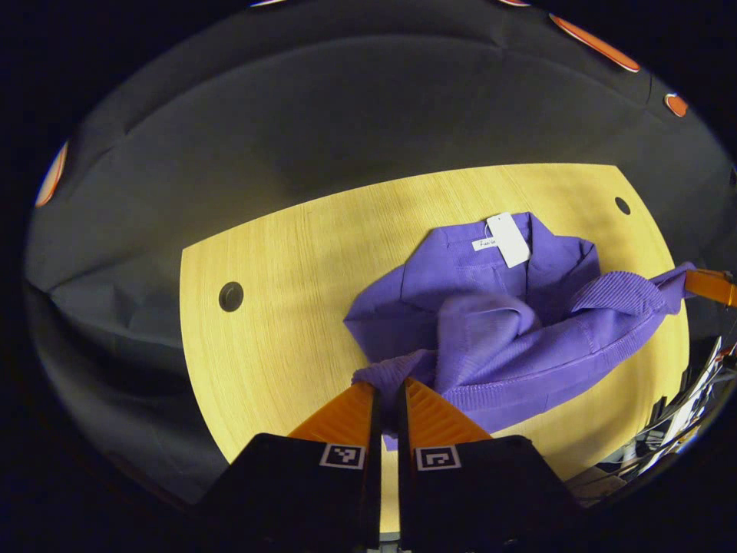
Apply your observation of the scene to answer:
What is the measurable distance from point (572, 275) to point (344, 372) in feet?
1.321

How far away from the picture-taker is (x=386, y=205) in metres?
0.403

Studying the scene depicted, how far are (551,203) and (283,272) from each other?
52.5 centimetres

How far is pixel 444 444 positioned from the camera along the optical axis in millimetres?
72

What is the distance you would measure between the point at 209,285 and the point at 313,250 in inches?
10.16

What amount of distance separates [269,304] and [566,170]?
0.696 metres

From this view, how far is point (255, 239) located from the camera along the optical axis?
0.435 metres

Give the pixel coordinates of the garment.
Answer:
(514, 323)

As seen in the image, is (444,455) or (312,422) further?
(312,422)

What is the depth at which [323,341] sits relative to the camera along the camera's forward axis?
37.4 centimetres

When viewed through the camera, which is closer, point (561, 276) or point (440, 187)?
point (561, 276)

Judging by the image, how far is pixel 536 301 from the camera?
29.4 cm

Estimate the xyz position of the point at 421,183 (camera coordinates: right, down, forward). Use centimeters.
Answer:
(9.2, -18.7, 40.1)

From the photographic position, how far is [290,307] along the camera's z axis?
39.7 cm

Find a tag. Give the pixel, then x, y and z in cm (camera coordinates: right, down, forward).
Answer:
[508,239], at (21.5, -6.7, 33.2)

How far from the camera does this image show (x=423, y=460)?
0.058 m

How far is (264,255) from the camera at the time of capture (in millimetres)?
426

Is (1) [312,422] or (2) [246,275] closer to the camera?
(1) [312,422]

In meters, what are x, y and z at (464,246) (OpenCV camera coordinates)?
(0.140, -0.050, 0.340)

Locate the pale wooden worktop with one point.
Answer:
[268, 307]
